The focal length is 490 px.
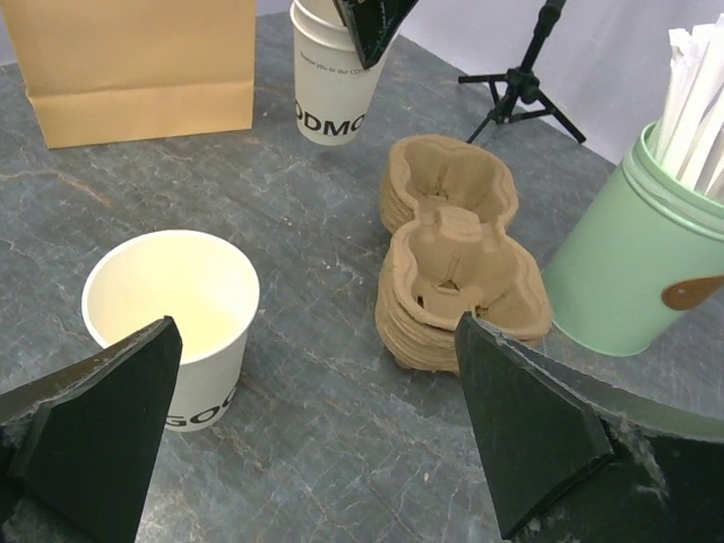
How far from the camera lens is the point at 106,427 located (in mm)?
95

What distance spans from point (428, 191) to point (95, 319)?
30.9 cm

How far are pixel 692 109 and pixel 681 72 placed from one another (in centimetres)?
2.6

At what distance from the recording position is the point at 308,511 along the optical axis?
292mm

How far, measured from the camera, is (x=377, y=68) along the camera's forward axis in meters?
0.385

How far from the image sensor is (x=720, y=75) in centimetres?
32.6

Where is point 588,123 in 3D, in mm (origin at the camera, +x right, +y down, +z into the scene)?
(292, -191, 656)

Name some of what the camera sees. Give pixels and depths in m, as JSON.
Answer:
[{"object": "green tin", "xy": [637, 272], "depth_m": 0.362}, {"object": "brown pulp carrier", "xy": [450, 272], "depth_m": 0.373}, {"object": "cup", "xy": [184, 306], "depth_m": 0.272}]

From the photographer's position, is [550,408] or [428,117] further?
[428,117]

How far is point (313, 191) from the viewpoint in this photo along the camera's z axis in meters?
0.487

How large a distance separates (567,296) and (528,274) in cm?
9.0

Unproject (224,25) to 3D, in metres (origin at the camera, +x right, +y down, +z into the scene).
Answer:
(-0.129, -0.230, 0.447)

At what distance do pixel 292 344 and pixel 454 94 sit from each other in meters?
0.464

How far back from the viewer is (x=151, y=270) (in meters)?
0.265

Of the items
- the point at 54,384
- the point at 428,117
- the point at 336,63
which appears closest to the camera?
the point at 54,384

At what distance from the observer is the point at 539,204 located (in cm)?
54.5

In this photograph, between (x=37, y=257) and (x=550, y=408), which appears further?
(x=37, y=257)

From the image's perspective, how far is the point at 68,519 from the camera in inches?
3.19
